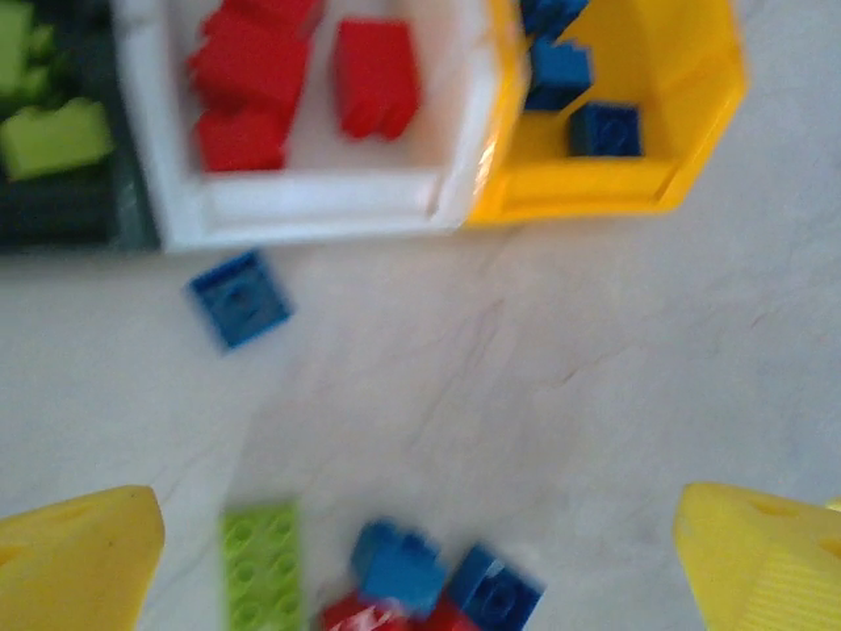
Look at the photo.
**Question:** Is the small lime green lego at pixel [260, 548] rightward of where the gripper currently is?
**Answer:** No

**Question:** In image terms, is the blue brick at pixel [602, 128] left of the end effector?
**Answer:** No

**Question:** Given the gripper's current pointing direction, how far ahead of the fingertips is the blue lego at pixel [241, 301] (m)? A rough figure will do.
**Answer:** 0.12 m

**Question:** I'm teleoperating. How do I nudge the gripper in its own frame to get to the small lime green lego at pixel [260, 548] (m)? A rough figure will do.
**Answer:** 0.06 m to the left, 0.10 m down and 0.08 m forward

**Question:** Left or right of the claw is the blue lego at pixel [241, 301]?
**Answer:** Left

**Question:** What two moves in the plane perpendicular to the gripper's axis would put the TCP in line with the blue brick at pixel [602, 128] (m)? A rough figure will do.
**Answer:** 0.10 m to the right and 0.04 m up

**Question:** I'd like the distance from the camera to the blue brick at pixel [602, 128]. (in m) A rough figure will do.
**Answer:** 0.26 m

